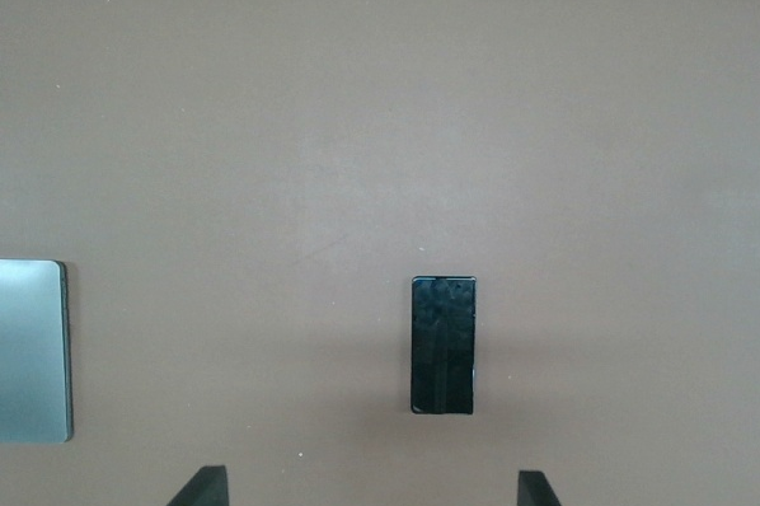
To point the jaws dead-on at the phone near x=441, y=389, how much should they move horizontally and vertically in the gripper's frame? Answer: right: 5.0 centimeters and down: 8.4 centimeters
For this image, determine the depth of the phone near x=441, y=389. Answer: approximately 55.6 centimeters
